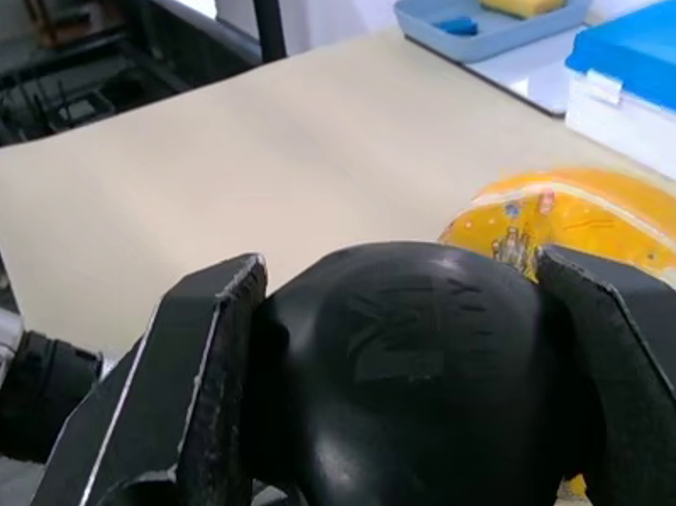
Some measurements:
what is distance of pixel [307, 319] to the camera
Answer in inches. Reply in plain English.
From where the picture was taken, pixel [307, 319] is about 3.3 inches away.
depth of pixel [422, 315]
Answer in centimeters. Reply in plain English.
The camera sees pixel [422, 315] at a depth of 8.1 centimeters.
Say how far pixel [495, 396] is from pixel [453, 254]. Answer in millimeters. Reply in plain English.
The 3D distance between pixel [495, 396] and pixel [453, 254] comes to 23 millimeters.
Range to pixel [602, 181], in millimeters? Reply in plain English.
Seen from the camera, pixel [602, 181] lies at a depth of 323 millimeters.
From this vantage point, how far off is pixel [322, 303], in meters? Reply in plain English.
Pixel [322, 303] is at a depth of 0.085 meters.
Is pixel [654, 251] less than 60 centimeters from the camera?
yes
